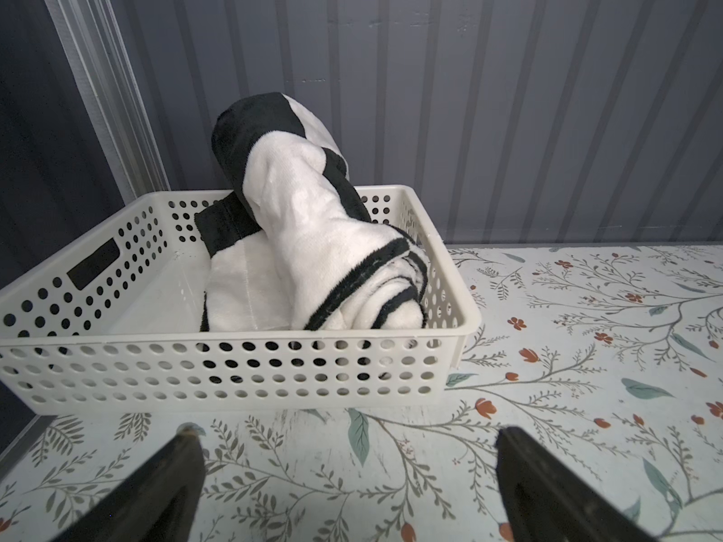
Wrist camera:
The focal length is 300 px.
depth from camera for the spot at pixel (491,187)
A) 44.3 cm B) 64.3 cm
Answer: A
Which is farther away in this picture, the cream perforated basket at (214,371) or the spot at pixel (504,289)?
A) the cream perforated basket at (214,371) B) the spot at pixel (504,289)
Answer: B
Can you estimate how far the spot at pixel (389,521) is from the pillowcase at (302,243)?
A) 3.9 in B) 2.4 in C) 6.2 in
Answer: C
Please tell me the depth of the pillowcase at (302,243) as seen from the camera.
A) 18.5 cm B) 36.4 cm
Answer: A
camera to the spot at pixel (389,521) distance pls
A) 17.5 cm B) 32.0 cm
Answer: A
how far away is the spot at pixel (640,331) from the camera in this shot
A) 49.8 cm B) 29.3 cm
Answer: B
